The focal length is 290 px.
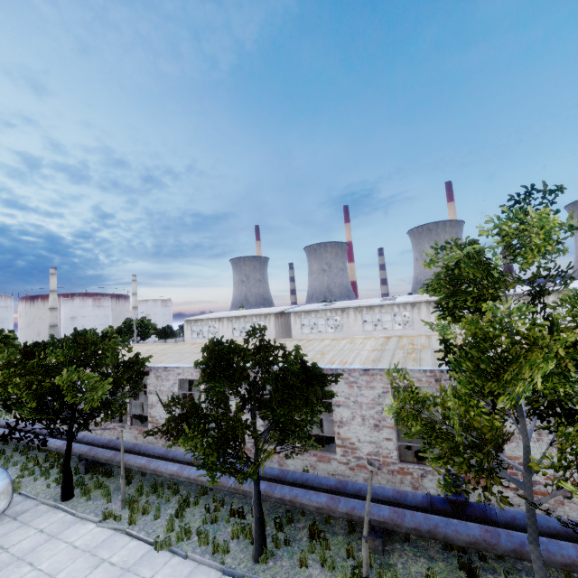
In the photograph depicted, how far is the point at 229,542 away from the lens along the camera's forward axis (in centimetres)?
981

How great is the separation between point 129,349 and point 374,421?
11.4 metres

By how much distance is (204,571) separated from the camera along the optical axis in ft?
28.6

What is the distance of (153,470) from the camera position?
42.6ft

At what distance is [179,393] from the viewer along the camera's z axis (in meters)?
17.1

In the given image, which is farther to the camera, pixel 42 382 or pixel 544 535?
pixel 42 382

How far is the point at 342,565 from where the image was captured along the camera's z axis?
26.3 feet

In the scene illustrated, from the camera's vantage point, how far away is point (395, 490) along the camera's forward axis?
987 cm

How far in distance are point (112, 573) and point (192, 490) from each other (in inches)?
166

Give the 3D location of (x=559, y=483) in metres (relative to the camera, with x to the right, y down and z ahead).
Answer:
(4.66, 3.35, 4.98)

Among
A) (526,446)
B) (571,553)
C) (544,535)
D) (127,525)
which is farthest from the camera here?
(127,525)

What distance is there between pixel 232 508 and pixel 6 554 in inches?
304

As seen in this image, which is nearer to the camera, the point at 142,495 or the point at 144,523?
the point at 144,523

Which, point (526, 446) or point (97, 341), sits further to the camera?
point (97, 341)

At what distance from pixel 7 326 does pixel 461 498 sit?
9479cm

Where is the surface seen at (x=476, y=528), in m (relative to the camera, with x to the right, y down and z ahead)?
(5.17, 6.61, 7.97)

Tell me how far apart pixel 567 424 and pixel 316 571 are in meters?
7.84

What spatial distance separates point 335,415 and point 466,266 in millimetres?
9377

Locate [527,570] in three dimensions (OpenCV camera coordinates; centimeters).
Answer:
(662, 780, 801)

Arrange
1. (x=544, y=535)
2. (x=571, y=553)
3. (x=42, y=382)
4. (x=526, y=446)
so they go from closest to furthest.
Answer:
(x=526, y=446) → (x=571, y=553) → (x=544, y=535) → (x=42, y=382)

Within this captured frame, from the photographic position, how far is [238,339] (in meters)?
42.0

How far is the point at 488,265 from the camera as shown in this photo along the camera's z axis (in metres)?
7.00

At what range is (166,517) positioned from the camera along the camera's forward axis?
1134 cm
